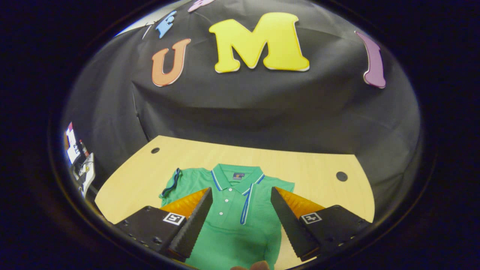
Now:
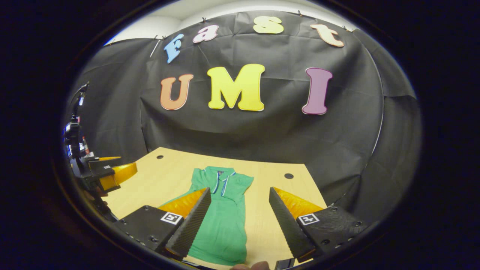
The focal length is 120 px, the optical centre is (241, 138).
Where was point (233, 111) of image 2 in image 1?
[255, 72]
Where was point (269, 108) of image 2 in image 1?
[315, 68]
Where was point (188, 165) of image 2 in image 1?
[190, 161]
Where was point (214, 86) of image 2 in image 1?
[221, 43]
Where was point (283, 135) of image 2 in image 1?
[335, 113]
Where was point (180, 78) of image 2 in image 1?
[174, 46]
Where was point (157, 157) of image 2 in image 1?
[152, 151]
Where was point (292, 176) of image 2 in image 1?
[346, 176]
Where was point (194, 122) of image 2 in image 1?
[197, 96]
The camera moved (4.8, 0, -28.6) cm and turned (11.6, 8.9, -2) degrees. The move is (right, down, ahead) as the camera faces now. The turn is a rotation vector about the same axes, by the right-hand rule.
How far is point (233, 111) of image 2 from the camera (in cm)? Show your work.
Same point in image 1: (255, 72)
Lens distortion: too large to triangulate
Depth ≈ 69.9 cm
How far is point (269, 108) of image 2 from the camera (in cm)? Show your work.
Same point in image 1: (315, 68)
Lens distortion: too large to triangulate
Depth ≈ 63.1 cm
